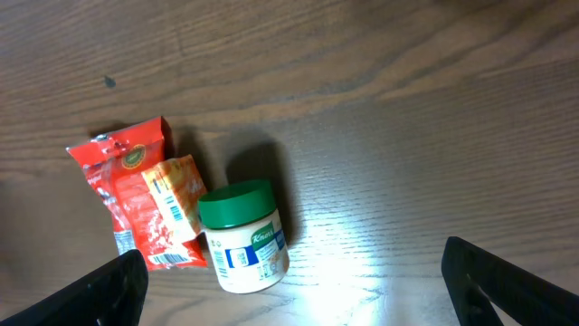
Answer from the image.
In cm, how far is the jar from the fingertips along x, y and z, given camera axes x forward, y right, z up? Positive values mean it lies in that axis's positive direction from the fingertips. (13.6, -3.8, -0.2)
If the gripper's fingertips are the origin and the axes are the camera's (x forward, y right, z up), what are the red packet's coordinates in cm? (21.3, -17.2, 4.5)
